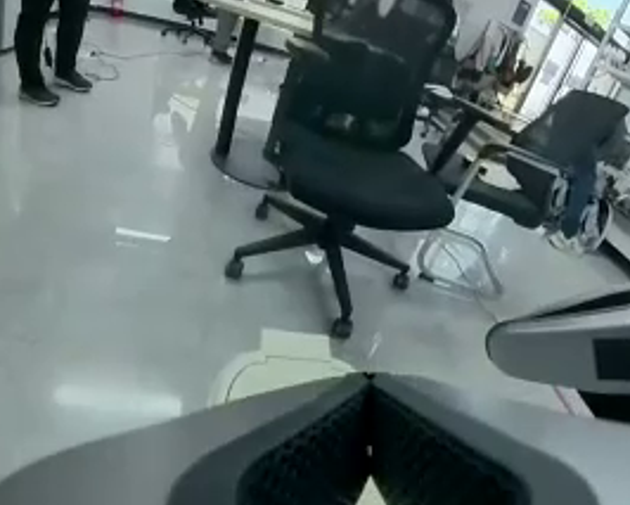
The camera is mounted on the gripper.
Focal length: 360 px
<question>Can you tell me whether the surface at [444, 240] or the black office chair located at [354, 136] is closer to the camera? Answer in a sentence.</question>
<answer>For the surface at [444, 240] versus the black office chair located at [354, 136], closer to the camera is the black office chair located at [354, 136].</answer>
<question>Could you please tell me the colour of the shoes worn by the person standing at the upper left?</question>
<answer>Black or dark grey</answer>
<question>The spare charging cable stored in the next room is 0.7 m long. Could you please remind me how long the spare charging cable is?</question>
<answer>The spare charging cable is 0.7 m long.</answer>
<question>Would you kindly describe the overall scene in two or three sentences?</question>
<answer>This looks like an indoor office or workshop with a shiny, pale floor and several chairs near desks. A swivel chair on wheels stands in the middle, and someone's legs can be seen at the upper left. The grey parts of a gripper fill the bottom of the view.</answer>
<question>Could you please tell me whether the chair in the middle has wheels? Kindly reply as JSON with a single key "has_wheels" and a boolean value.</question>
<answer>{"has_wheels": true}</answer>
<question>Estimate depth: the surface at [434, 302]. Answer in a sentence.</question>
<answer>Along the camera's viewing axis, the surface at [434, 302] is 133.5 cm out.</answer>
